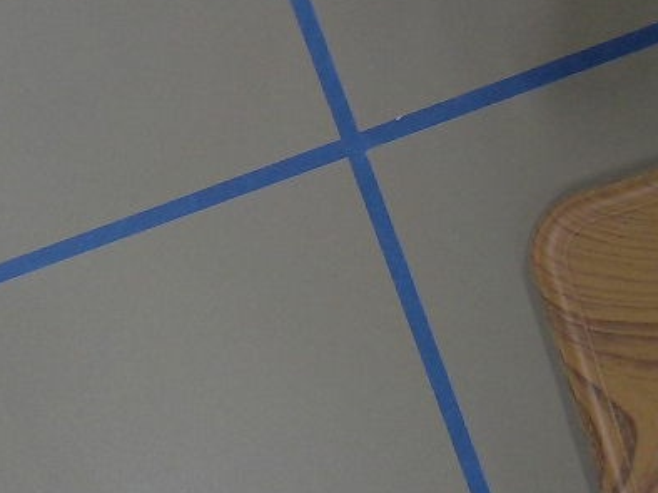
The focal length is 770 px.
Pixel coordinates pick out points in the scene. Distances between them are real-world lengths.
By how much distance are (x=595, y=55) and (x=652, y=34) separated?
0.03 meters

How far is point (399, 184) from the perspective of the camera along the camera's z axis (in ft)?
1.33

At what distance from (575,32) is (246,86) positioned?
0.557 ft

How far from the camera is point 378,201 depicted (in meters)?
0.41

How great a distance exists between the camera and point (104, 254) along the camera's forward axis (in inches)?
16.21

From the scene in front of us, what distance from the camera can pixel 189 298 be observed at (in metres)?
0.41

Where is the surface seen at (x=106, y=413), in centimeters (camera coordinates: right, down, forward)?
(-12.2, 9.1, 42.2)

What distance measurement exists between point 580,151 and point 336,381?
0.17 m

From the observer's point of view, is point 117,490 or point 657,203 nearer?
point 657,203

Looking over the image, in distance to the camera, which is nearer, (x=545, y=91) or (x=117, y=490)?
(x=545, y=91)

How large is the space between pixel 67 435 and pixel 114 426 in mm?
27

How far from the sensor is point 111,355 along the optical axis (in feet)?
1.37

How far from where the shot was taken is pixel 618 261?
395 millimetres

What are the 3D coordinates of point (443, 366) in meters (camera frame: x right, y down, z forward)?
(0.060, 0.064, 0.418)

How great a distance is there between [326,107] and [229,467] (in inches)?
7.91

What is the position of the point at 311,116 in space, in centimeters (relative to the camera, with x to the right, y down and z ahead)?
(-0.9, -6.8, 40.3)

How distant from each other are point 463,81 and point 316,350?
0.527 ft

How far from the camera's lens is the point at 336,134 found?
15.90 inches

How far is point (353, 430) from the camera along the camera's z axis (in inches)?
16.61

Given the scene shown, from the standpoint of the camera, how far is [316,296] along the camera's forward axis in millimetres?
414
